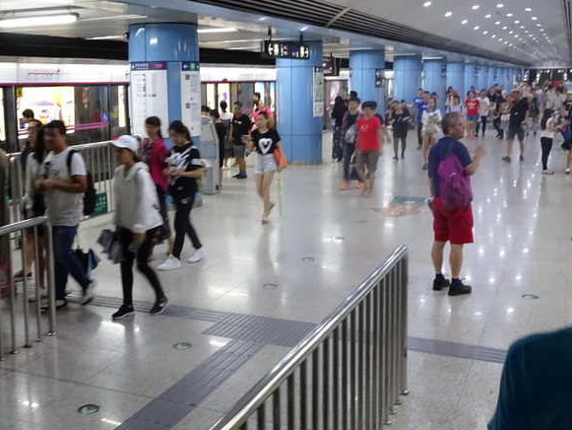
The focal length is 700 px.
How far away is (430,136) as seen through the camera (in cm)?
1617

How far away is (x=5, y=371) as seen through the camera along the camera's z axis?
5.10 metres

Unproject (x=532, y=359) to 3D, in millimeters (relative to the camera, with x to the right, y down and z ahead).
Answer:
(512, 300, 1542)

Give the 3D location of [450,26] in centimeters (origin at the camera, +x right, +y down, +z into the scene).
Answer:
(474, -548, 2049)

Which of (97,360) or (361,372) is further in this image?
(97,360)

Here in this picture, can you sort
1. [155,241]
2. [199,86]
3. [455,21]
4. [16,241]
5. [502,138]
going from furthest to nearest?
1. [502,138]
2. [455,21]
3. [199,86]
4. [16,241]
5. [155,241]

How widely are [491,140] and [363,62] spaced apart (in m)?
5.44

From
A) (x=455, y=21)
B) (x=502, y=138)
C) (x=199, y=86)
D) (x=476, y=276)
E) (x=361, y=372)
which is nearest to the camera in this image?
(x=361, y=372)

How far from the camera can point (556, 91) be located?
79.5 ft

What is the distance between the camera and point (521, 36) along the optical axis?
27.8 metres

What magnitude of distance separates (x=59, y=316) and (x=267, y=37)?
12.9 meters

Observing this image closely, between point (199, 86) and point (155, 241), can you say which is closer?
point (155, 241)

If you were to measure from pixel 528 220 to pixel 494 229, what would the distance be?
0.89 meters

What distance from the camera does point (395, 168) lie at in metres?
17.1

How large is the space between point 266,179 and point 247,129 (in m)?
5.21

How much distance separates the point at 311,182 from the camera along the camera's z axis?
1488 cm

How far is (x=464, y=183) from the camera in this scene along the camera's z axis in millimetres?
6365

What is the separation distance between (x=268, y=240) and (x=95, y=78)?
32.8ft

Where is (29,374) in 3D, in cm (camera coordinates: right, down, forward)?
(-187, 116, 504)

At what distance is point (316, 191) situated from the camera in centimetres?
1358

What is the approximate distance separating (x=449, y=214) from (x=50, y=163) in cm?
368

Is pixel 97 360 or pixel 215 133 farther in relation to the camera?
pixel 215 133

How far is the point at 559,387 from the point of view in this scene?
1514 mm
